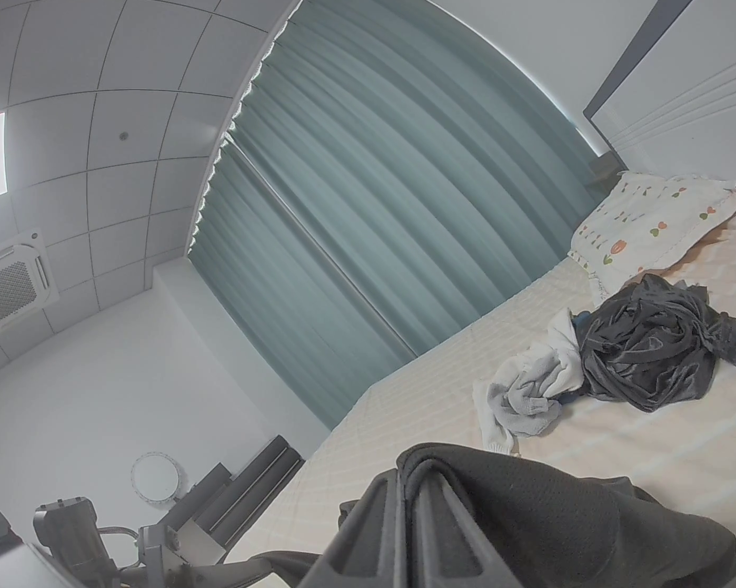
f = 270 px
Judging by eye, the point at column 447, row 142 is 1.45 m from the camera.
Measured in 3D, the distance from the point at column 226, row 134 to the point at column 233, row 195 is 0.57 m.
Along the camera's viewing axis, the point at column 410, row 355 is 2.03 m out.
When the point at column 545, row 159 and the point at column 233, row 195 are compared by camera distance, the farther is the point at column 233, row 195.
Depth comparison of the point at column 226, row 134 and the point at column 293, row 437: the farther is the point at column 293, row 437.
From the lens, the point at column 365, row 250 is about 1.93 m away.
A straight line from the point at column 447, row 142 to the point at column 293, row 437 would be 2.97 m long.
